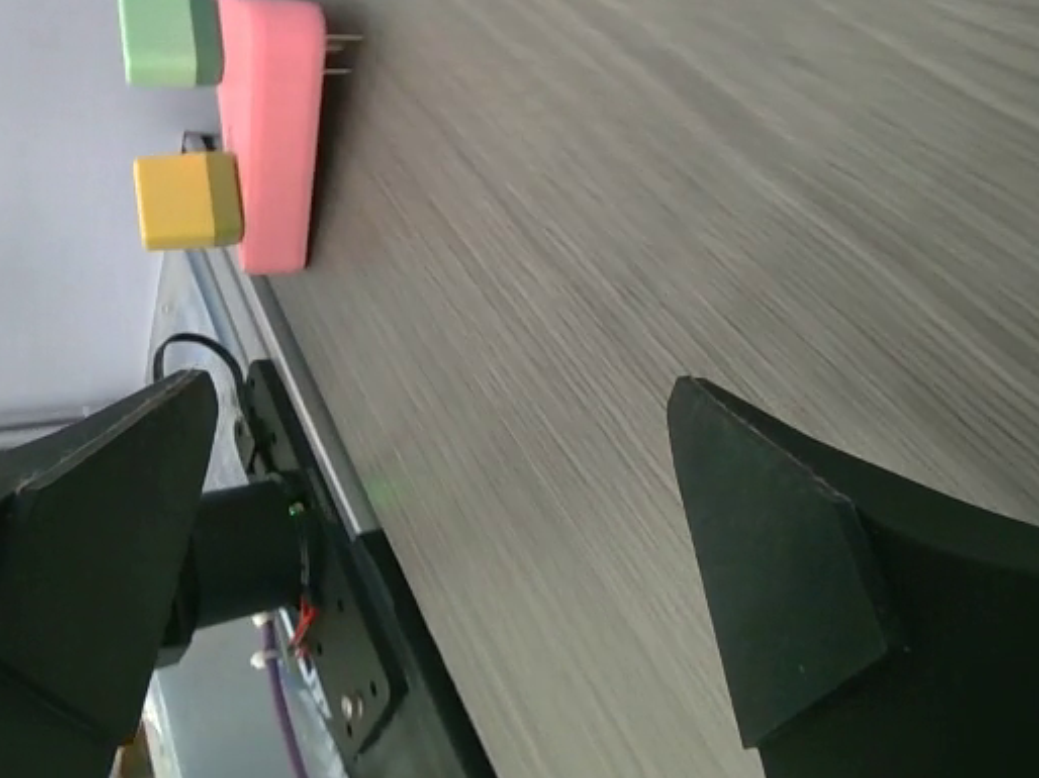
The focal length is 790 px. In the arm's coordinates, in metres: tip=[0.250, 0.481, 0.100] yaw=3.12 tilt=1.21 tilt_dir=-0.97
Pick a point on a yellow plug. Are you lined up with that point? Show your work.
Yellow plug: at (186, 190)
Going straight down, the gripper lands at: (711, 374)
Gap right in the picture ~ -0.247 m
Gap up in the picture ~ 0.065 m
Picture right, in the arm's axes = (cos(yaw), sin(yaw)) = (cos(3.12), sin(3.12)) = (-1.000, 0.022)
Picture up, in the arm's axes = (-sin(yaw), cos(yaw)) = (-0.022, -1.000)
Move = gap right * picture right + gap up * picture up = -0.247 * (-1.000, 0.022) + 0.065 * (-0.022, -1.000) = (0.246, -0.070) m
New position = tip + move = (0.250, 0.481) + (0.246, -0.070) = (0.496, 0.411) m
Length of the move = sqrt(0.246**2 + (-0.070)**2) = 0.256 m
Lined up (within 0.02 m)? 0.256 >= 0.02, so no
